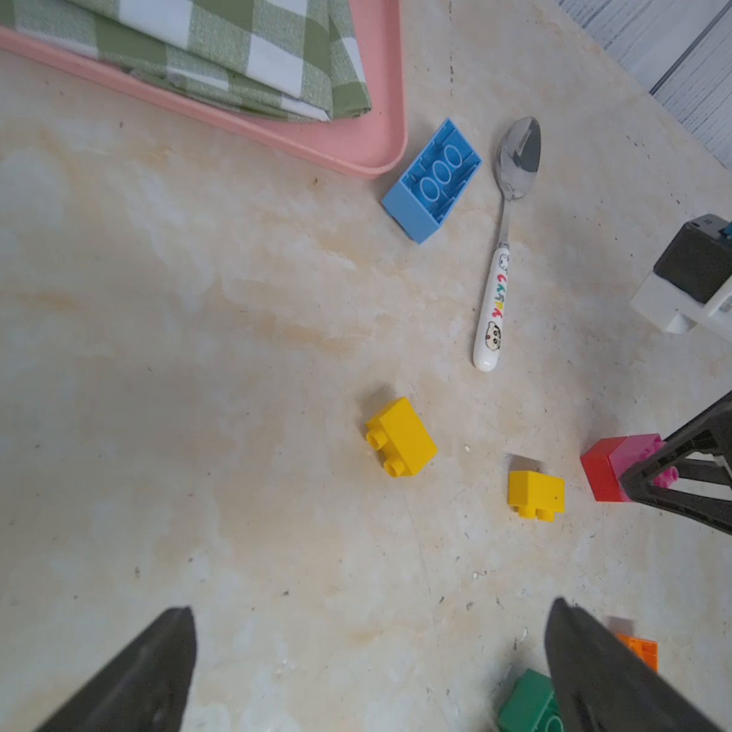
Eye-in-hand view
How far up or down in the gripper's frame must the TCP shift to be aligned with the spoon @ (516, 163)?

90 mm up

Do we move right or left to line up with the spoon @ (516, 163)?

right

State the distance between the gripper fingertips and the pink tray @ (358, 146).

approx. 223 mm

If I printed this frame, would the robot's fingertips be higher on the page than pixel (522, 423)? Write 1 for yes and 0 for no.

0

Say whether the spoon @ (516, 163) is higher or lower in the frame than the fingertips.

higher

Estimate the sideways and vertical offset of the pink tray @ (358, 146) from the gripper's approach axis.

2 mm to the left, 98 mm up

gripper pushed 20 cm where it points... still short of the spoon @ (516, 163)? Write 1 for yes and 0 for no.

1

